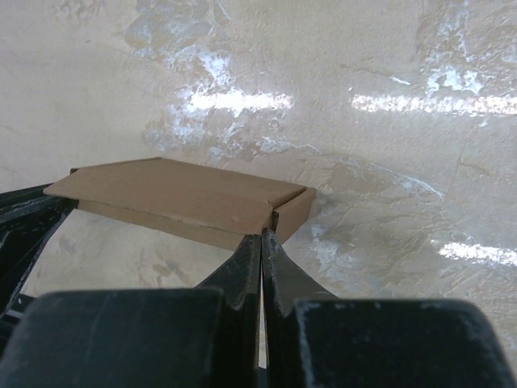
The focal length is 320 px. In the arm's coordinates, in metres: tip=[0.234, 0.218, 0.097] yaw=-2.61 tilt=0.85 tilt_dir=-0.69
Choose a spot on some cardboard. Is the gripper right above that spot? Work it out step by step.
Cardboard: at (207, 205)
Spot straight below the gripper: (289, 222)
Offset right in the picture ≈ -0.033 m
Offset up in the picture ≈ 0.013 m
Picture right, in the arm's axes = (cos(yaw), sin(yaw)) = (cos(-2.61), sin(-2.61)) = (-0.862, -0.507)
Picture up, in the arm's axes = (-sin(yaw), cos(yaw)) = (0.507, -0.862)
Move = offset right * picture right + offset up * picture up = -0.033 * (-0.862, -0.507) + 0.013 * (0.507, -0.862) = (0.035, 0.006) m
Target = tip + move = (0.234, 0.218) + (0.035, 0.006) = (0.269, 0.224) m
Length of the move = sqrt(0.035^2 + 0.006^2) = 0.036 m
Lined up (within 0.02 m)? 0.036 >= 0.02, so no
